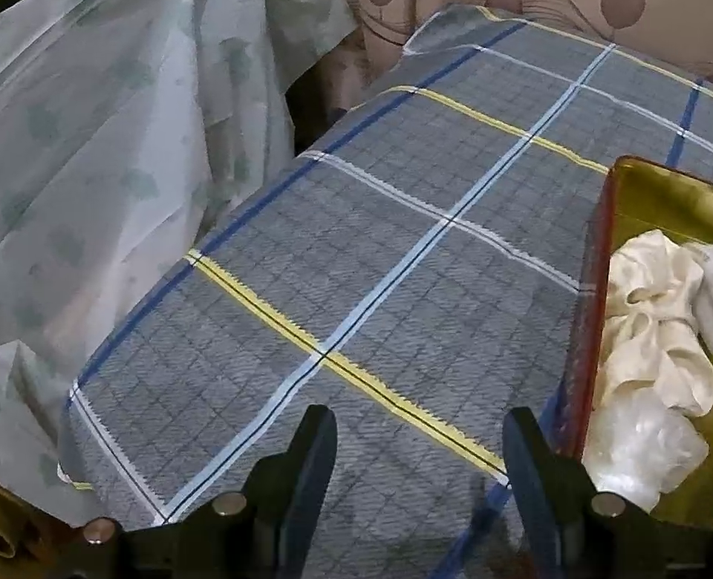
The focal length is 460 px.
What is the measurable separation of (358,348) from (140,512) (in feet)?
0.438

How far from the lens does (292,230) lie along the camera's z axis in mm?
267

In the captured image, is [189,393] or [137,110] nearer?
[189,393]

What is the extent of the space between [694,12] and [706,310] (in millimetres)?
364

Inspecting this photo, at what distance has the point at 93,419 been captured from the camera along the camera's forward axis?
8.20 inches

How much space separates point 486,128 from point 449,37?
0.621 feet

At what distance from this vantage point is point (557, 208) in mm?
260

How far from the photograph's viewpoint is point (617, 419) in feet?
0.476

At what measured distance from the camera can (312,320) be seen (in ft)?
0.755

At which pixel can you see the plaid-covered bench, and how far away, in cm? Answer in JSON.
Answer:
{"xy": [426, 257], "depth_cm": 24.6}

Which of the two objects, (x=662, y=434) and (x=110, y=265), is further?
(x=110, y=265)

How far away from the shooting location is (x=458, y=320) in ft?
0.726

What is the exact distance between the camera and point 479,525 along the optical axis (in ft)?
0.537

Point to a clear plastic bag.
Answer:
(645, 447)

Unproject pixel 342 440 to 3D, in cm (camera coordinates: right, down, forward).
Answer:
(-0.7, 6.6, 19.2)

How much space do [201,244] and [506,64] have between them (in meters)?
0.310

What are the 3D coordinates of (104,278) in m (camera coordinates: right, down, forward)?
(-0.381, -0.016, 0.611)

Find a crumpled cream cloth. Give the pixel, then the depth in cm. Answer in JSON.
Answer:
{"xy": [656, 332], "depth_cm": 17.1}

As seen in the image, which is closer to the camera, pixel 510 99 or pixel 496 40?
pixel 510 99

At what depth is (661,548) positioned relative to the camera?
0.055 m
